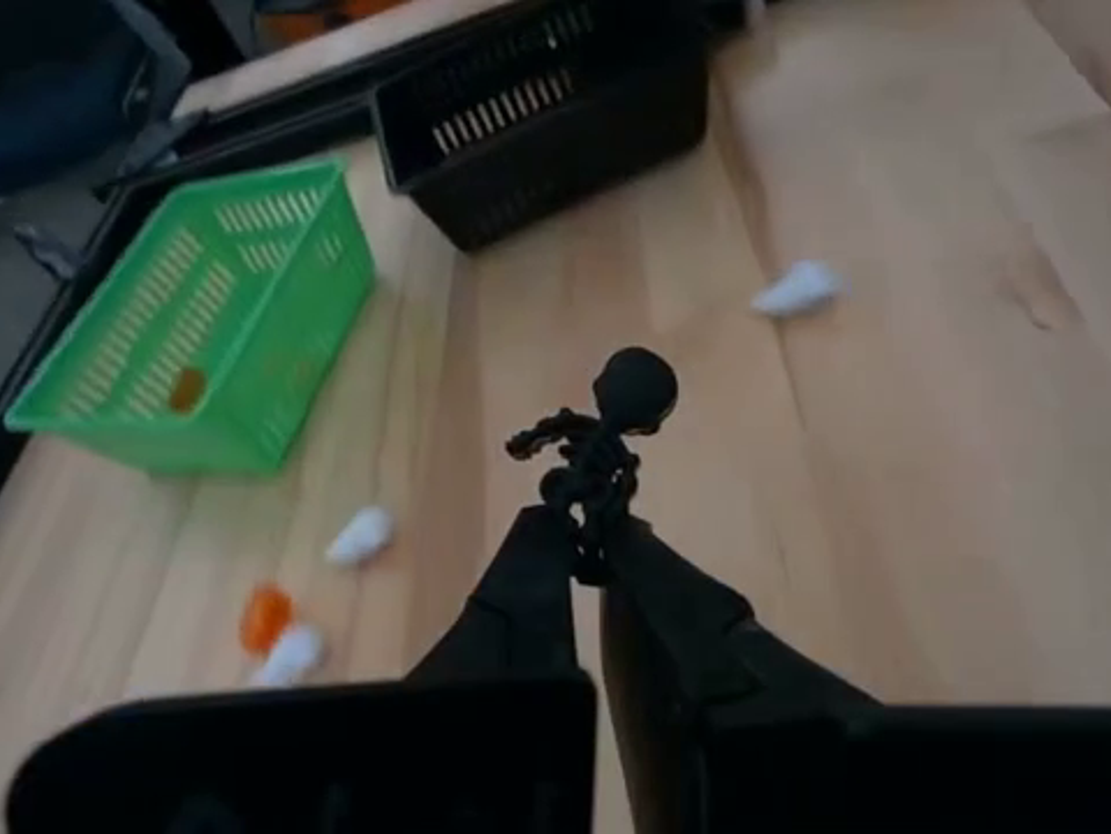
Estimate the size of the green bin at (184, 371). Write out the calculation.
Real span ≈ 15.3 cm
Opposite edges: (132, 464), (284, 167)
Apparent span = √((284 − 132)² + (464 − 167)²) = 334 px
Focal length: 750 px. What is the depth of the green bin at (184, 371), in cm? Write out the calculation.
Depth = focal length × real span / apparent span = 750 × 15.3 / 334 = 34.4 cm
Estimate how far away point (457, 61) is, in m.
0.392
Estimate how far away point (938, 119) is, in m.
0.311
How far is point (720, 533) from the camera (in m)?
0.235
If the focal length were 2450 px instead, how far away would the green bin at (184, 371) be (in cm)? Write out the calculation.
Depth = focal length × real span / apparent span = 2450 × 15.3 / 334 = 112.2 cm
